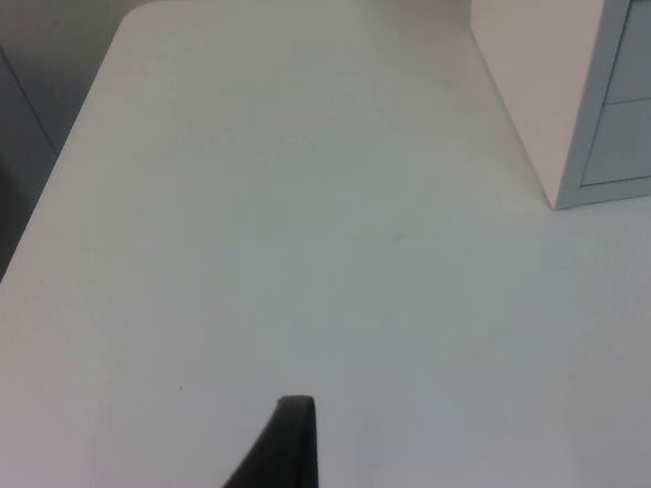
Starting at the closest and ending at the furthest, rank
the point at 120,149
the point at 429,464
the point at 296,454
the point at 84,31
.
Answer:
1. the point at 296,454
2. the point at 429,464
3. the point at 120,149
4. the point at 84,31

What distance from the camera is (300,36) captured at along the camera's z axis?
0.706 meters

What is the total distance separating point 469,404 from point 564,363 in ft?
0.224

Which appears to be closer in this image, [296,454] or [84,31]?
[296,454]

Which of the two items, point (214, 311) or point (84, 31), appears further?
point (84, 31)

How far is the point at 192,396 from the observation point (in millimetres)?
435

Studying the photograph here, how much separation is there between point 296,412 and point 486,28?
23.09 inches

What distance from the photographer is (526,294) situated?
46.7 cm

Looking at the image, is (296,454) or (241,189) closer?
(296,454)

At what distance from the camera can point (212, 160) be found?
0.587 meters

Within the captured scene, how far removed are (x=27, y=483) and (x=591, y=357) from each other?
0.351 metres

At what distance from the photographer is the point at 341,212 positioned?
0.533m

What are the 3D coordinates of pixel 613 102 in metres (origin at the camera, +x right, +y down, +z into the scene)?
(0.186, -0.091, 0.442)

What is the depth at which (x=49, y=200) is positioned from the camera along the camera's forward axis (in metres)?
0.569

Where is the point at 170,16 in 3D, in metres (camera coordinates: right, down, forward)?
(-0.169, -0.249, 0.752)

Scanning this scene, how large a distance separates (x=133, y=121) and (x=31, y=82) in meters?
0.295

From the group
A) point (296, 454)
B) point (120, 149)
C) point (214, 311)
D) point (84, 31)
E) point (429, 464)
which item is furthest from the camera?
point (84, 31)

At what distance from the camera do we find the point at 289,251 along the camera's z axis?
1.674 ft

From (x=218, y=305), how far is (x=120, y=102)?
27.4cm

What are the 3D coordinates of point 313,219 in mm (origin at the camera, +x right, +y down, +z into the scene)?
(-9, -20, 530)

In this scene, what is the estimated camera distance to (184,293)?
0.491m

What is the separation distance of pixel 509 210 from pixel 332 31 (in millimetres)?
299

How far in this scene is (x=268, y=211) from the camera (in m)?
0.541
